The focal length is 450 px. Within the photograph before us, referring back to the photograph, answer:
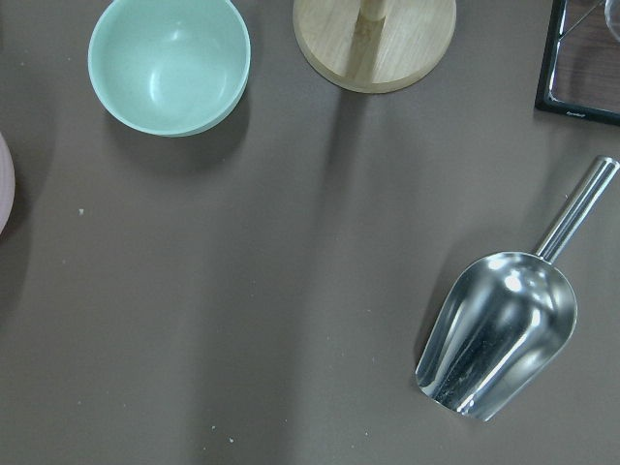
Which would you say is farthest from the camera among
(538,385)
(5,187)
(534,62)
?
(534,62)

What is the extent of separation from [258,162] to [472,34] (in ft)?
0.77

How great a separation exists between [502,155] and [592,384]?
0.701 feet

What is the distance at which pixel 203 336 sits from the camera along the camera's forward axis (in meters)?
0.40

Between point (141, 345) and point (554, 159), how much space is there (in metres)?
0.41

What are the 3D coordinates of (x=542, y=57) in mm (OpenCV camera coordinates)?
(214, -161, 414)

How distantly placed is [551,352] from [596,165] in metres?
0.15

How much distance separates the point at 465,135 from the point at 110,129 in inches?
13.00

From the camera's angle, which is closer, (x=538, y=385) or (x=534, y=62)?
(x=538, y=385)

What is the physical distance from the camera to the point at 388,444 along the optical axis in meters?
0.39

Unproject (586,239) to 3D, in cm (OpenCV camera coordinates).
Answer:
(24.5, 0.8, 39.7)

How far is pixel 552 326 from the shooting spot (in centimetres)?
36.0

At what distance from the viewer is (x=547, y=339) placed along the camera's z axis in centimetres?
36.1

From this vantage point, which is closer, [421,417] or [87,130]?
[421,417]

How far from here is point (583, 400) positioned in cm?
38.4

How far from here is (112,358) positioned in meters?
0.40

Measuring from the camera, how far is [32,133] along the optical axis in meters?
0.42

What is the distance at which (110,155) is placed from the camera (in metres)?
0.42

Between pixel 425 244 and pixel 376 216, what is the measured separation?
5.1 centimetres

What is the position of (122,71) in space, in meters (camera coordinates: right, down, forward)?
(-0.167, -0.141, 0.395)

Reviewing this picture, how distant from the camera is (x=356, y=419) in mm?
389

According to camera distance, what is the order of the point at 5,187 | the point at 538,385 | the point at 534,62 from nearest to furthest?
the point at 5,187, the point at 538,385, the point at 534,62
